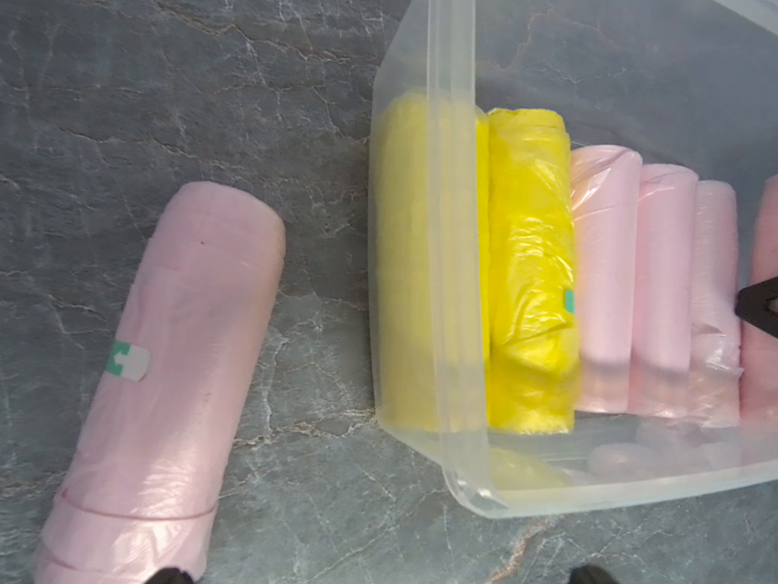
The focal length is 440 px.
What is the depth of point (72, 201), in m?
0.172
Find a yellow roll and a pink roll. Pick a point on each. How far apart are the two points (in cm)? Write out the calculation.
Yellow roll: at (532, 366), depth ≈ 19.2 cm
Pink roll: at (606, 168), depth ≈ 21.7 cm
Offset in the image plane ≈ 10.2 cm
Depth offset = 21.7 - 19.2 = 2.5 cm
Distance = sqrt(offset in the image plane^2 + depth offset^2) = sqrt(10.2^2 + 2.5^2) = 10.5 cm
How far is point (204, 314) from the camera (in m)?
0.145
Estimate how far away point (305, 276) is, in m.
0.207
